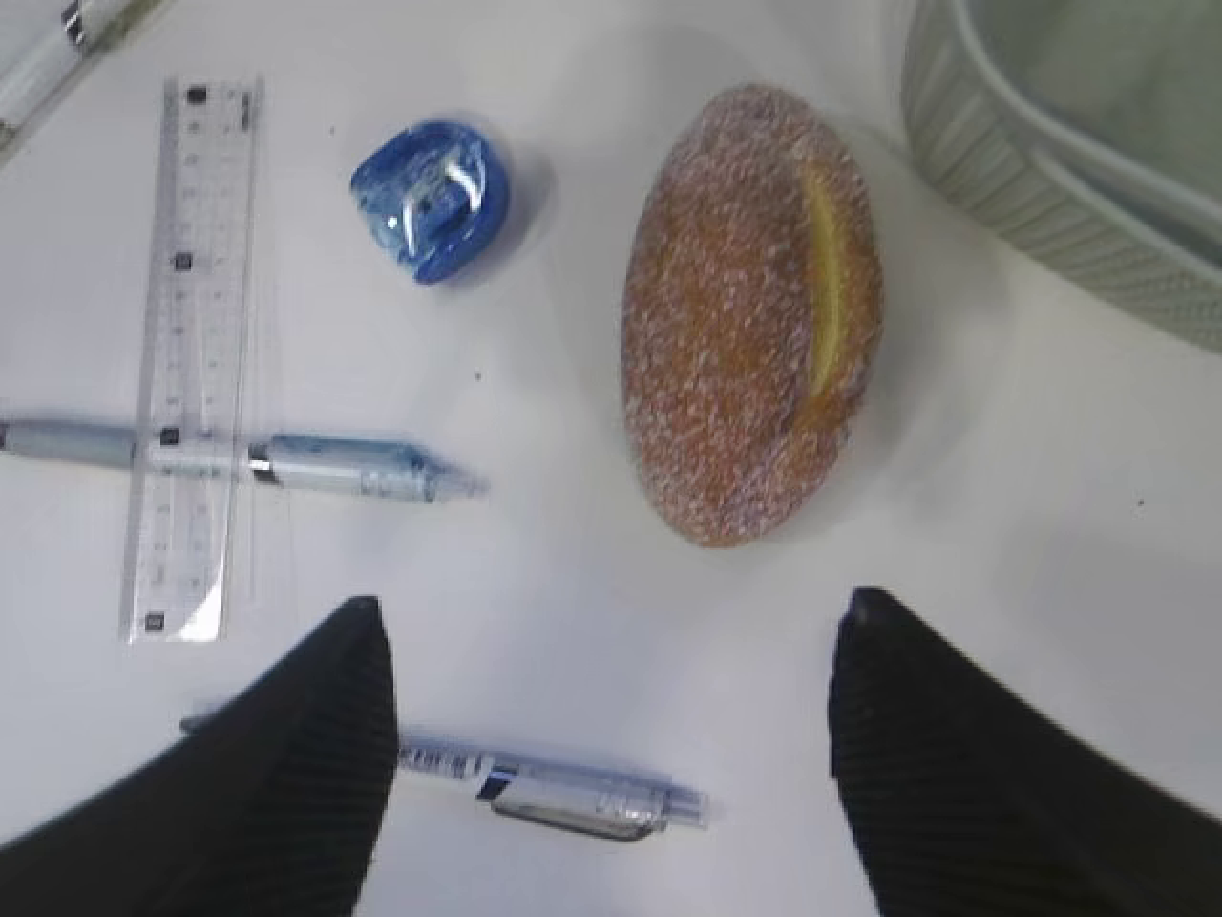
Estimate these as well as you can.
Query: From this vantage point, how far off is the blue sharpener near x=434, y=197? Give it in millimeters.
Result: Maybe 256 mm.
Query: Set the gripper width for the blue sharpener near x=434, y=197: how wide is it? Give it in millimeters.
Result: Roughly 41 mm.
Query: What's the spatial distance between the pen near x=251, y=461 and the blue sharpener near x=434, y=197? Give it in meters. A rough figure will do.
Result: It's about 0.09 m.
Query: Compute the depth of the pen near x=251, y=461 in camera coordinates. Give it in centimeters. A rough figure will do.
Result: It's roughly 27 cm from the lens.
